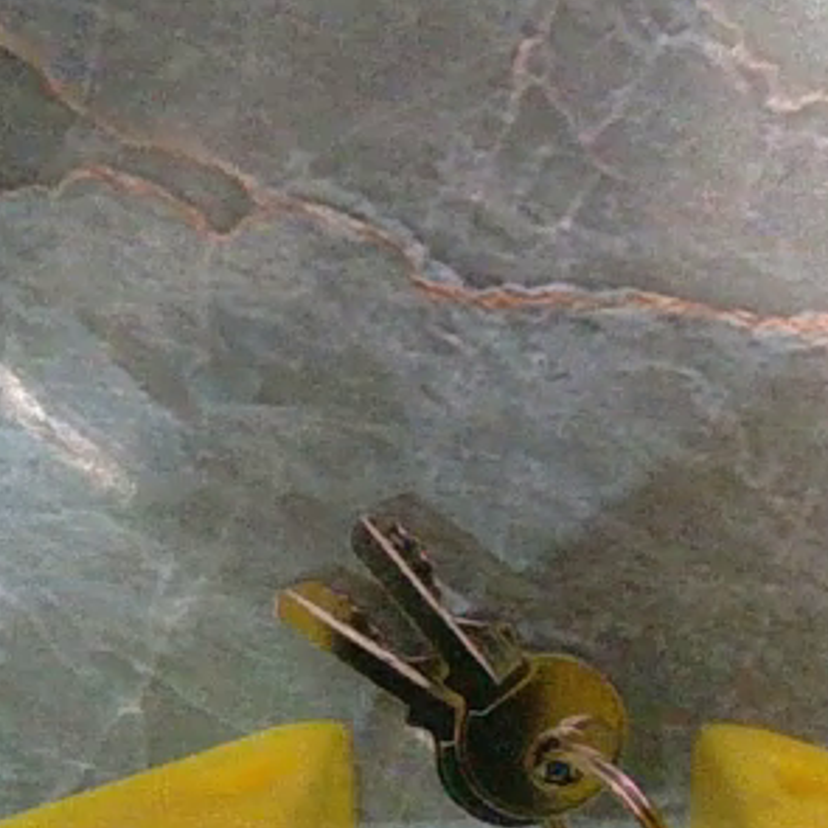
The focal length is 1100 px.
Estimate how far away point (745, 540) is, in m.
0.09
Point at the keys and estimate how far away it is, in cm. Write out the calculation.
Pixel: (470, 694)
Edges: (443, 788), (543, 653)
Size in the image = √((543 - 443)² + (788 - 653)²) = 168 px
True size ≈ 1.4 cm
Depth = focal length × true size / size in the image = 1100 × 1.4 / 168 = 9.2 cm
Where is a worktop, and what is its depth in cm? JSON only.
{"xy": [736, 35], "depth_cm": 7.8}
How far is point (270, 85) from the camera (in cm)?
7.8
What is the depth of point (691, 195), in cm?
8.1
